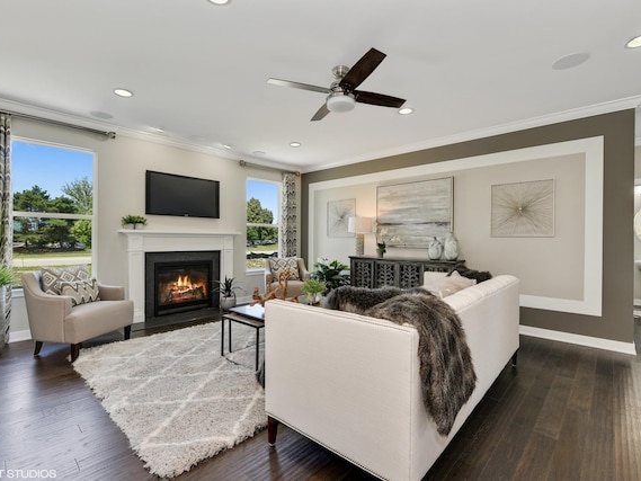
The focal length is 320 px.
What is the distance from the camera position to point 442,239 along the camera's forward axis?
4620mm

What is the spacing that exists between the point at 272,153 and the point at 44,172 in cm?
319

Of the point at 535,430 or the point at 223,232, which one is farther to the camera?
the point at 223,232

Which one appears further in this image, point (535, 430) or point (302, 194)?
point (302, 194)

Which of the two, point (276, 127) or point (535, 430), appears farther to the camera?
point (276, 127)

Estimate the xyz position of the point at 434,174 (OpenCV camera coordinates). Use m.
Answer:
(1.77, -1.03, 4.86)

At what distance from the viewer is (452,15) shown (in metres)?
2.11

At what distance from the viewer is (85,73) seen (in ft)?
9.91

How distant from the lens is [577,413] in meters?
2.21

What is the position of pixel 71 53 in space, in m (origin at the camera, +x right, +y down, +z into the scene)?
(-2.08, -1.57, 2.69)

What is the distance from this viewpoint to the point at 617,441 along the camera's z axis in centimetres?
191

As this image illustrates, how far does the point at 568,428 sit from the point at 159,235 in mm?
5093

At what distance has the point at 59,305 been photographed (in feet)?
10.3

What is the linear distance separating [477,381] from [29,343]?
4693 millimetres

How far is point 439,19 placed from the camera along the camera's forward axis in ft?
7.07

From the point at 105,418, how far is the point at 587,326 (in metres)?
4.79

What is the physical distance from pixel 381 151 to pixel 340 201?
1244 mm

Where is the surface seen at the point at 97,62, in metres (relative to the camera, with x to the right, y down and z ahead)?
(-1.96, -1.56, 2.82)

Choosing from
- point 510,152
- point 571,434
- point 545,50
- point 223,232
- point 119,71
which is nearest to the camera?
point 571,434

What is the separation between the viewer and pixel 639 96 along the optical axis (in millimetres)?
3221

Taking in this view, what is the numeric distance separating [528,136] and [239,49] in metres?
3.61

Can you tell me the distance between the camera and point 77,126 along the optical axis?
13.6ft

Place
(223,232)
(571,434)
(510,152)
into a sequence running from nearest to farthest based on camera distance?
(571,434), (510,152), (223,232)
